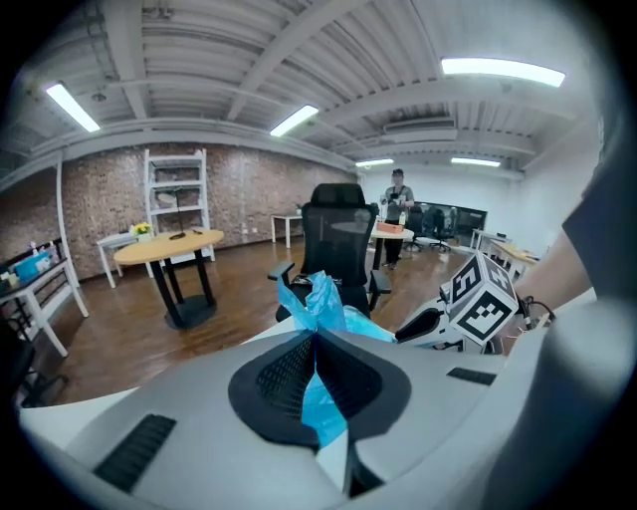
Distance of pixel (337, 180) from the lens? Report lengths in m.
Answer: 5.28 metres
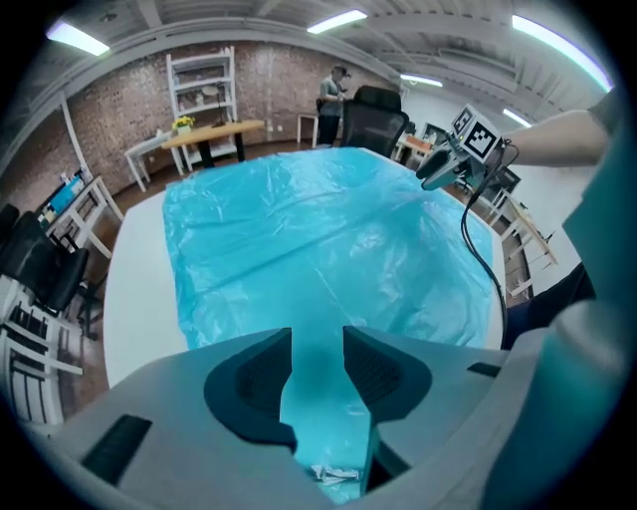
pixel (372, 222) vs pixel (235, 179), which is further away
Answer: pixel (235, 179)
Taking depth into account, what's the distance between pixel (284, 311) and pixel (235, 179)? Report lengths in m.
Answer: 0.28 metres
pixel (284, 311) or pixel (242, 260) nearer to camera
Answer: pixel (284, 311)
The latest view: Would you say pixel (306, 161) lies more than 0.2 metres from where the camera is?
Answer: yep
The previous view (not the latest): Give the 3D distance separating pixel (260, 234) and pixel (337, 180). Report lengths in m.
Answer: 3.52 metres
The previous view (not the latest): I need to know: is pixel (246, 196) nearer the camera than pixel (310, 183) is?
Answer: yep
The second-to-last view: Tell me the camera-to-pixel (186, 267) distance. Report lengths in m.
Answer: 2.19 metres
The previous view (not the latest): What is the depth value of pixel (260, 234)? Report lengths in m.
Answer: 3.71 metres
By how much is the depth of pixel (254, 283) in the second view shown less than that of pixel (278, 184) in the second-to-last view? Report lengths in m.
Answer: 3.57 metres
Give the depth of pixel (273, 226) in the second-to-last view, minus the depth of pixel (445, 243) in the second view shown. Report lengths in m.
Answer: 3.64 metres
